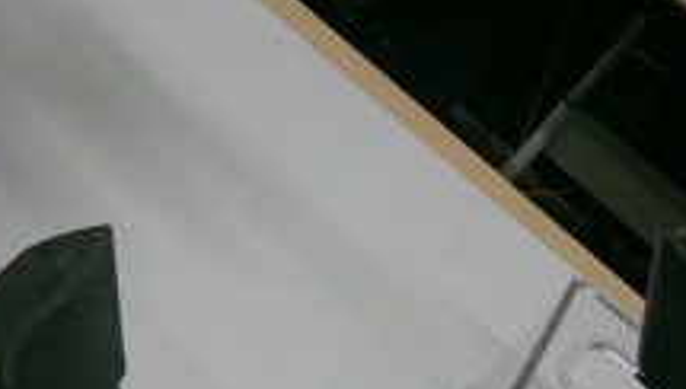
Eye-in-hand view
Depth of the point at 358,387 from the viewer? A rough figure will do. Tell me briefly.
281 millimetres.
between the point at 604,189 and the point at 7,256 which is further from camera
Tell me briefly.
Farther: the point at 604,189
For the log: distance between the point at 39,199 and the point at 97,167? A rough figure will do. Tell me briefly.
It comes to 35 millimetres.
